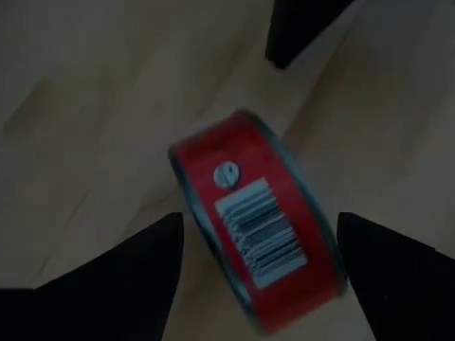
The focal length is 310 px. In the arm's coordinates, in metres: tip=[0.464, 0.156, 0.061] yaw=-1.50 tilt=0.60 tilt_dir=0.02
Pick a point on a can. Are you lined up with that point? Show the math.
Can: at (263, 224)
Going straight down, the gripper lands at: (262, 223)
Gap right in the image ≈ -0.001 m
Gap up in the image ≈ -0.001 m
Image right, in the arm's axes = (cos(yaw), sin(yaw)) = (cos(-1.50), sin(-1.50)) = (0.071, -0.997)
Image up, in the arm's axes = (-sin(yaw), cos(yaw)) = (0.997, 0.071)
Move = gap right · image right + gap up · image up = -0.001 · (0.071, -0.997) + (-0.001) · (0.997, 0.071) = (-0.001, 0.001) m
Goal = tip + move = (0.464, 0.156) + (-0.001, 0.001) = (0.463, 0.157) m
Length of the move = √((-0.001)² + 0.001²) = 0.001 m
Lined up (within 0.02 m)? 0.001 < 0.02, so yes
